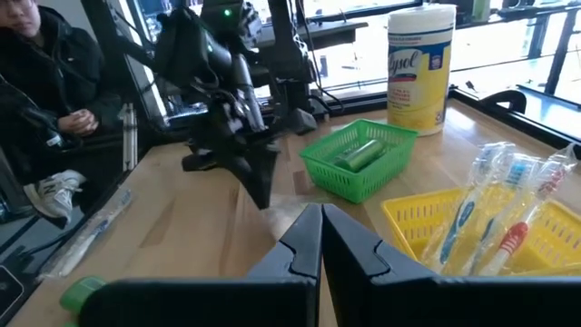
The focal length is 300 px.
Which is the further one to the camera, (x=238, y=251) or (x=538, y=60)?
(x=538, y=60)

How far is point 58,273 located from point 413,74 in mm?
567

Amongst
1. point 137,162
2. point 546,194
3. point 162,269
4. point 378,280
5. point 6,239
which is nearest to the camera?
point 378,280

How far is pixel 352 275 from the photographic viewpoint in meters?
0.07

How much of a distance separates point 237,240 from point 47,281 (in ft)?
0.74

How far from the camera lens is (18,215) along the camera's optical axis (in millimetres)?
2095

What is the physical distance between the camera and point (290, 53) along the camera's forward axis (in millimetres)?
605

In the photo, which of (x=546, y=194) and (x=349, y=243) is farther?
(x=546, y=194)

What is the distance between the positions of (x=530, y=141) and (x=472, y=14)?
2.04m

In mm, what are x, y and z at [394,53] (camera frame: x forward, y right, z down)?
(497, 164, -188)

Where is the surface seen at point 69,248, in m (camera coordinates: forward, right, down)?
(0.372, -0.289, 0.107)

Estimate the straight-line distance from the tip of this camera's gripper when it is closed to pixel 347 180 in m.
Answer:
0.28

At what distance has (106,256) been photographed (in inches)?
14.54

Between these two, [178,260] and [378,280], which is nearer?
[378,280]

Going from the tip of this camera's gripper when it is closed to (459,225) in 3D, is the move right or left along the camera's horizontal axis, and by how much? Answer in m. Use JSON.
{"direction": "right", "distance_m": 0.146}

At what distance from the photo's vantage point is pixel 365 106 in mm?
688

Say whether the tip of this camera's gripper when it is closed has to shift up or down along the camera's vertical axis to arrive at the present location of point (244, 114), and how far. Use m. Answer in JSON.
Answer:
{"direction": "up", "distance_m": 0.078}

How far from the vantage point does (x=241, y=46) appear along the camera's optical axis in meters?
0.37

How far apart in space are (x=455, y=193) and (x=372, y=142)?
0.16 meters

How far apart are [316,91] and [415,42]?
11.49 inches

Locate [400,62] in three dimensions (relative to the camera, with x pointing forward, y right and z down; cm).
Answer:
(49.2, 17.3, -17.0)

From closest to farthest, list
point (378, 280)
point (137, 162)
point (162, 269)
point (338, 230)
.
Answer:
point (378, 280) < point (338, 230) < point (162, 269) < point (137, 162)

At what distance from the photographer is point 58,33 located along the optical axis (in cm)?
120.8

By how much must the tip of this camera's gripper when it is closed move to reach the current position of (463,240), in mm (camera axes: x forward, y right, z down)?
(166, 146, 52)

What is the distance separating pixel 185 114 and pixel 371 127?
1.649 ft

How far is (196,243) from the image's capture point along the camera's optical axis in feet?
1.21

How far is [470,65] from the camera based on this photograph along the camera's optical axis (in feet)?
10.72
